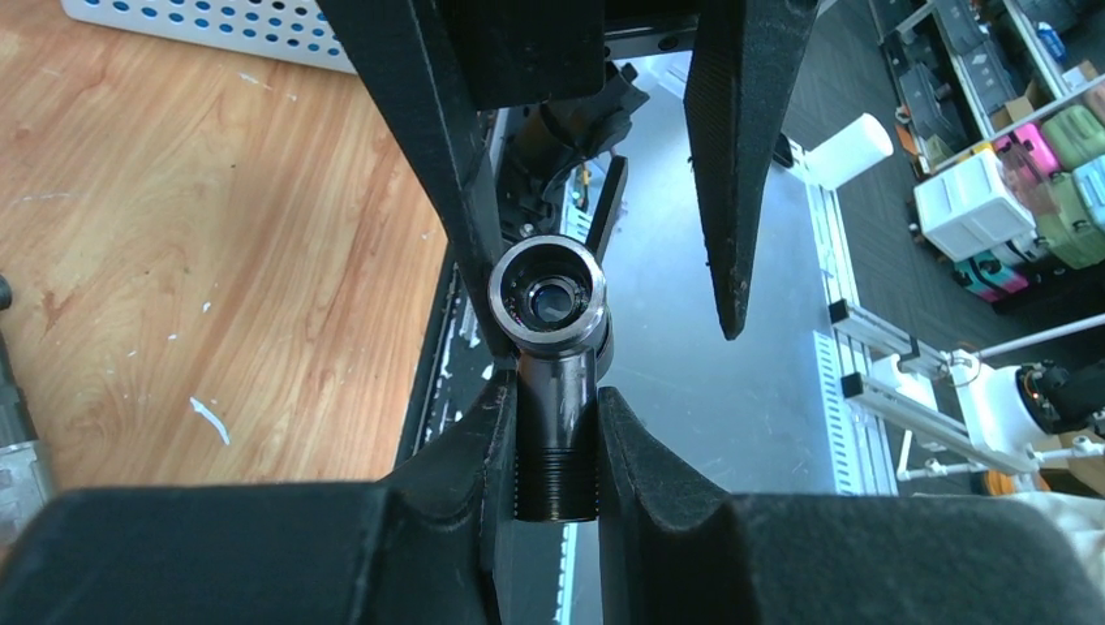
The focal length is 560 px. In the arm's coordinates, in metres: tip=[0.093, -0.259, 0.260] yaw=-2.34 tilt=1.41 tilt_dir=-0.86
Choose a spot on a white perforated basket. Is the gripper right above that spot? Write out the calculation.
White perforated basket: at (278, 29)
Spot straight below the gripper: (559, 388)
Offset right in the image: about -0.127 m
Offset up in the image: about 0.327 m
Image right, in the arm's axes = (cos(yaw), sin(yaw)) = (cos(-2.34), sin(-2.34)) = (-0.696, -0.718)
Image up, in the arm's axes = (-sin(yaw), cos(yaw)) = (0.718, -0.696)
Move = offset right * image right + offset up * image up = -0.127 * (-0.696, -0.718) + 0.327 * (0.718, -0.696) = (0.323, -0.136) m
New position = tip + move = (0.093, -0.259) + (0.323, -0.136) = (0.416, -0.395) m
Length of the move = sqrt(0.323^2 + (-0.136)^2) = 0.350 m
Lined up (within 0.02 m)? 0.350 >= 0.02, so no
